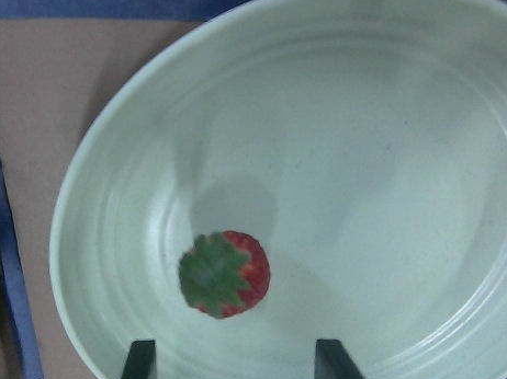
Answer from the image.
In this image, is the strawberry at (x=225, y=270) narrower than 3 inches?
yes
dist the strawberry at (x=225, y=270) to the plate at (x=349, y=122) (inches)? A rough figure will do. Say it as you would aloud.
three inches
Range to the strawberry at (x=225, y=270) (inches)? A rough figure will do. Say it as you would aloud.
eight inches
